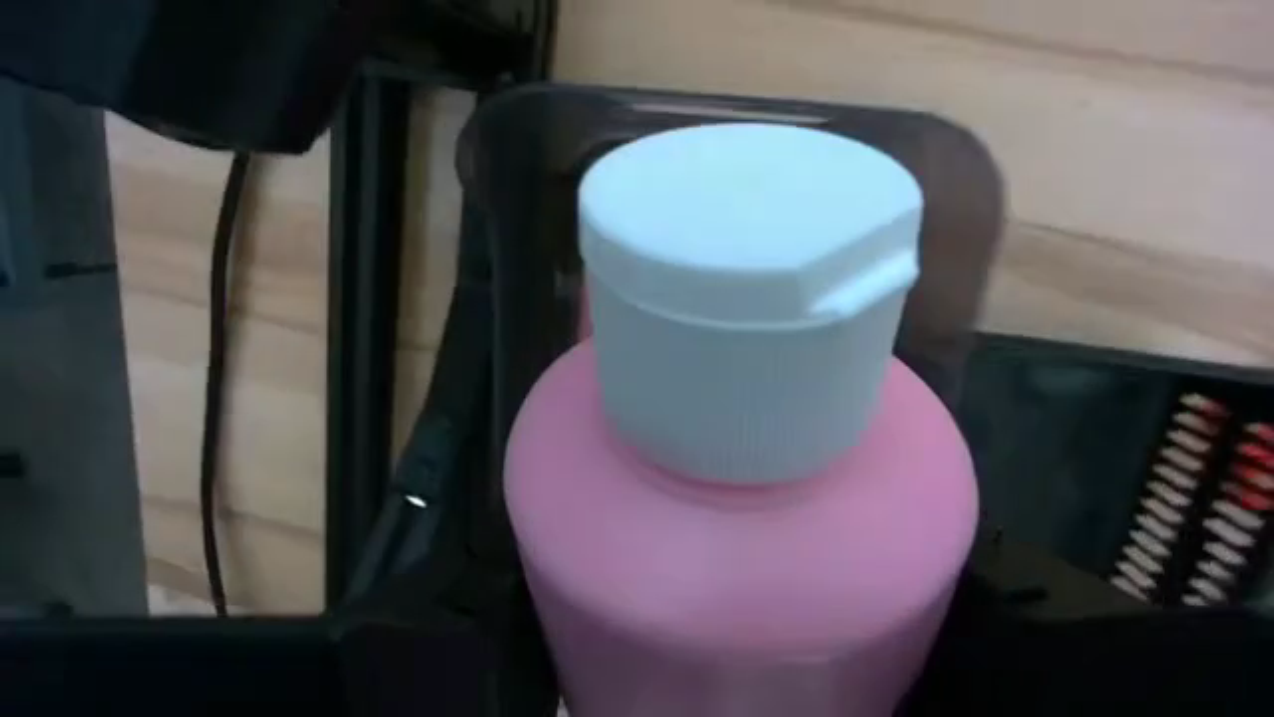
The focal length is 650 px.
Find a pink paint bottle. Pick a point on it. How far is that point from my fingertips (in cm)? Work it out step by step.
Where the fingertips would meet: pixel (702, 477), depth ≈ 11.0 cm
Pink paint bottle: pixel (741, 486), depth ≈ 5.5 cm
Forward = object depth − fingertip depth = 5.5 − 11.0 = -5.5 cm
Right of the fingertips ≈ -0.2 cm
Down from the fingertips ≈ -0.9 cm
Straight-line distance = √(forward² + right² + down²) = √((-5.5)² + (-0.2)² + (-0.9)²) = 5.6 cm
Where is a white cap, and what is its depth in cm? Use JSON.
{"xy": [749, 220], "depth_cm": 4.8}
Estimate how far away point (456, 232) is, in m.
0.259
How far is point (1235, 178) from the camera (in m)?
0.207
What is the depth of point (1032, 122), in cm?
21.2
